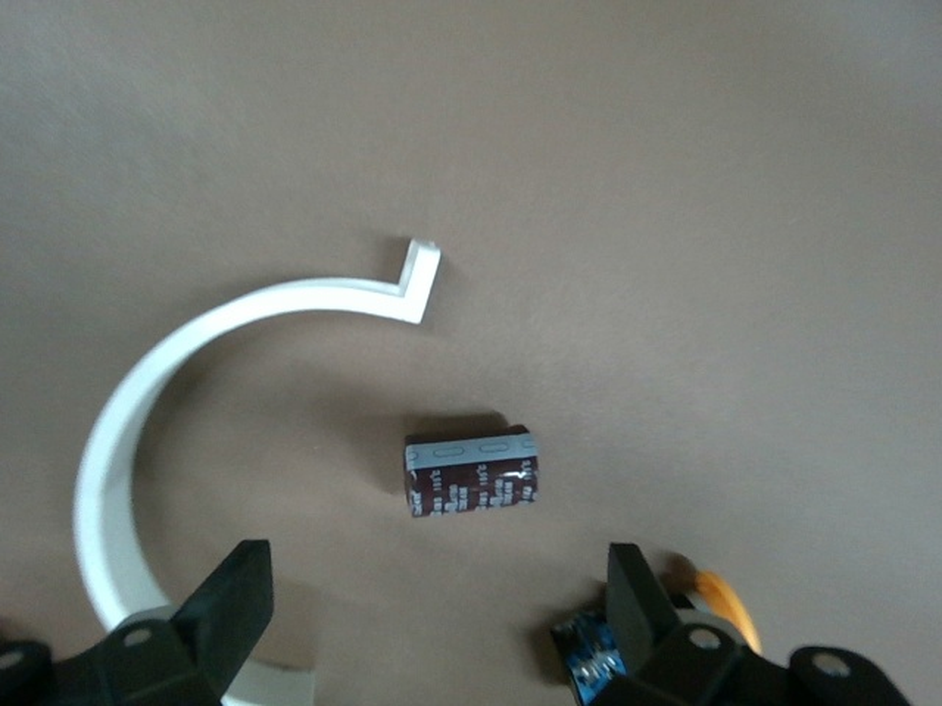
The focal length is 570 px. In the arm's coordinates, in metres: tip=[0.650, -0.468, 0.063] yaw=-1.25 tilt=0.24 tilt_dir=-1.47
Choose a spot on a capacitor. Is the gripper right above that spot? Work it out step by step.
Capacitor: pixel (471, 474)
Spot straight below the gripper: (420, 521)
Gap right in the image ~ 0.018 m
Gap up in the image ~ 0.017 m
Image right, in the arm's axes = (cos(yaw), sin(yaw)) = (cos(-1.25), sin(-1.25)) = (0.315, -0.949)
Image up, in the arm's axes = (-sin(yaw), cos(yaw)) = (0.949, 0.315)
Move = gap right * image right + gap up * image up = 0.018 * (0.315, -0.949) + 0.017 * (0.949, 0.315) = (0.022, -0.012) m
Goal = tip + move = (0.650, -0.468) + (0.022, -0.012) = (0.672, -0.480) m
Length of the move = sqrt(0.022**2 + (-0.012)**2) = 0.025 m
Lined up (within 0.02 m)? 0.025 >= 0.02, so no
